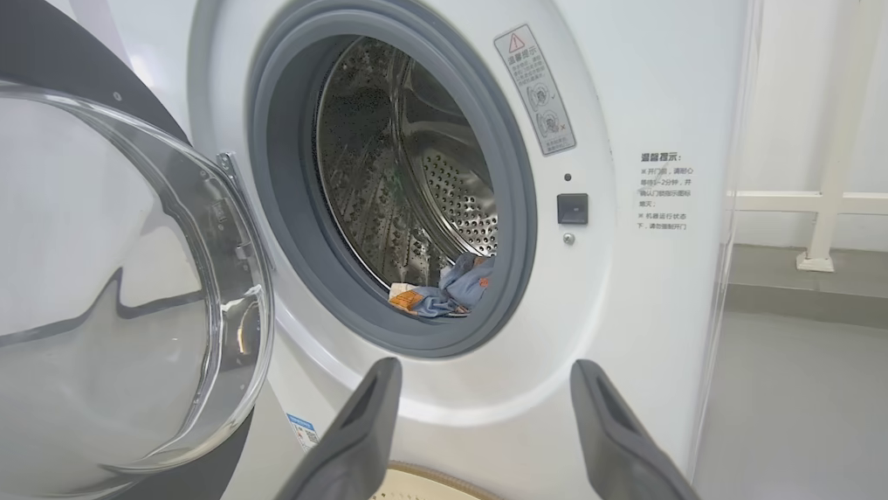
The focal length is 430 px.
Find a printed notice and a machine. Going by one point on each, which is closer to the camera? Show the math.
Printed notice: pixel (519, 47), depth ~ 26.6 cm
Machine: pixel (433, 126), depth ~ 64.3 cm
Depths: 26.6 < 64.3
Closer: printed notice
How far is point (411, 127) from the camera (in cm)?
65.7
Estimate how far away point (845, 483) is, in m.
0.555
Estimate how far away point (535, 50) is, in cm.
26.2
